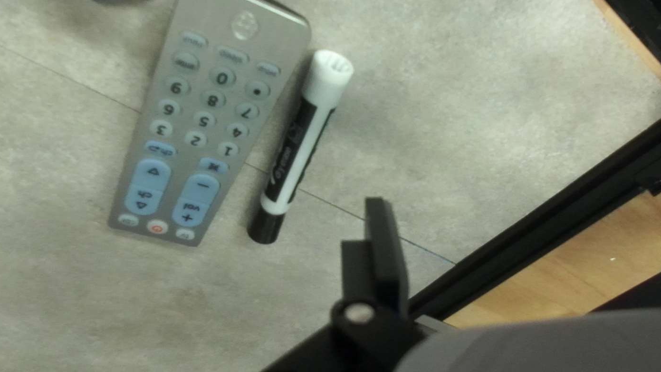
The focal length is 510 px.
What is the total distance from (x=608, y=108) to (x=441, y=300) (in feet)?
0.53

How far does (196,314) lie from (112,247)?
0.09 m

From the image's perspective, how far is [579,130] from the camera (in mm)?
270

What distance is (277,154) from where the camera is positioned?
25.7cm

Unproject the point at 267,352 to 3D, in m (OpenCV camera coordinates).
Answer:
(-0.051, 0.136, 0.415)

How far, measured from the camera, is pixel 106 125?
250 millimetres

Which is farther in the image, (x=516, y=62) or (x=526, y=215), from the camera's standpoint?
(x=526, y=215)

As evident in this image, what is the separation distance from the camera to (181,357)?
409mm

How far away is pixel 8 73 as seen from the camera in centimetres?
22.9

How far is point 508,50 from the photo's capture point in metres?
0.23

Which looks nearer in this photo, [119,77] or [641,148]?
[119,77]

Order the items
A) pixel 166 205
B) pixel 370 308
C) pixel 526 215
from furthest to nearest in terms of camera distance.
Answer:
pixel 526 215, pixel 166 205, pixel 370 308

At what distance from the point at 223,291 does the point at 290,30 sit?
215 millimetres

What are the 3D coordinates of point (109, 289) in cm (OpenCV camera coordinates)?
(-14.6, 6.9, 34.2)

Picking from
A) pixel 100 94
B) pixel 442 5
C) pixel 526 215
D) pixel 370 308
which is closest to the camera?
pixel 370 308

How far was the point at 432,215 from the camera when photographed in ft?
1.02

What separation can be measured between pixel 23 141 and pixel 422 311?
261mm

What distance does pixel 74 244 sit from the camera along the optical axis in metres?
0.31

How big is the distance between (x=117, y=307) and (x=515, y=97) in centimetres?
29.1

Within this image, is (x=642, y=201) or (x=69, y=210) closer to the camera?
(x=69, y=210)

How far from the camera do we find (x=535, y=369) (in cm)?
7.2

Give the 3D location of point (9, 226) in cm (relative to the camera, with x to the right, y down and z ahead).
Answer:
(-18.1, 2.3, 29.5)

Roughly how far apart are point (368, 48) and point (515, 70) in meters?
0.07
